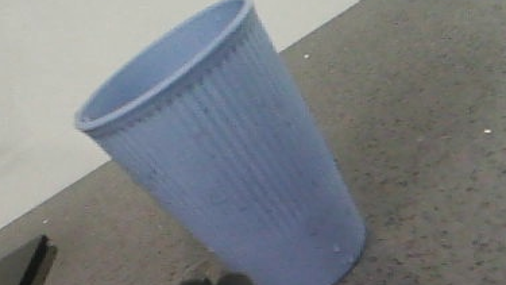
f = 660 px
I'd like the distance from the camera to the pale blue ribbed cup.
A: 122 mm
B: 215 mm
B: 215 mm
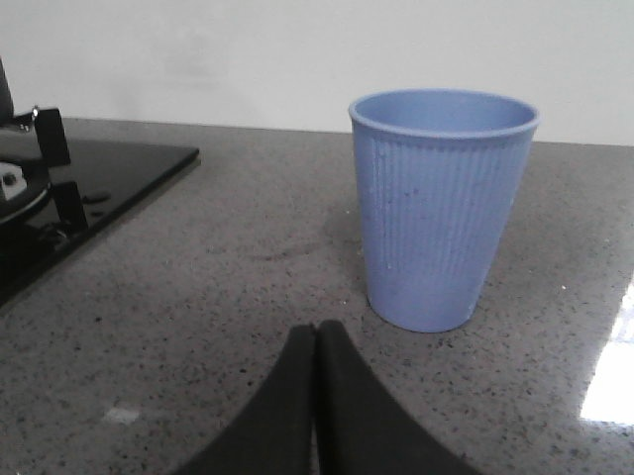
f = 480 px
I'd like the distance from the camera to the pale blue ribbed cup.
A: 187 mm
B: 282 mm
A: 187 mm
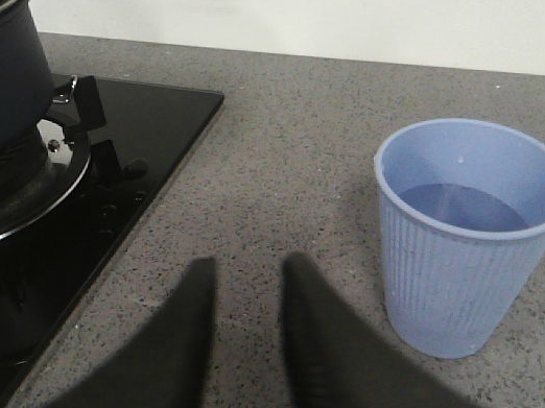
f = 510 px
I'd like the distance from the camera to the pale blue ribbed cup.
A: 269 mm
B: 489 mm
A: 269 mm
